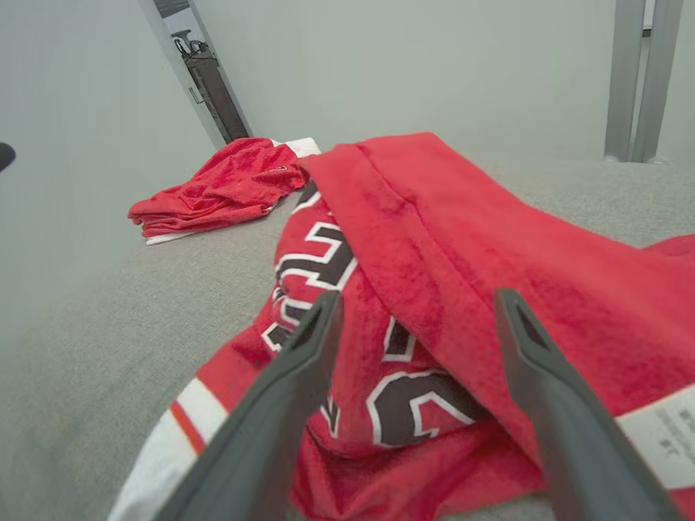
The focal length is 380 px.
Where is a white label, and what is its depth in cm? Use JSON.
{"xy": [689, 446], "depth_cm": 9.9}
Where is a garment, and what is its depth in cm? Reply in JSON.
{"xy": [246, 186], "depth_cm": 41.0}
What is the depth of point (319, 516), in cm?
13.6
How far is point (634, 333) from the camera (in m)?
0.114
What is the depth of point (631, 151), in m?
0.594
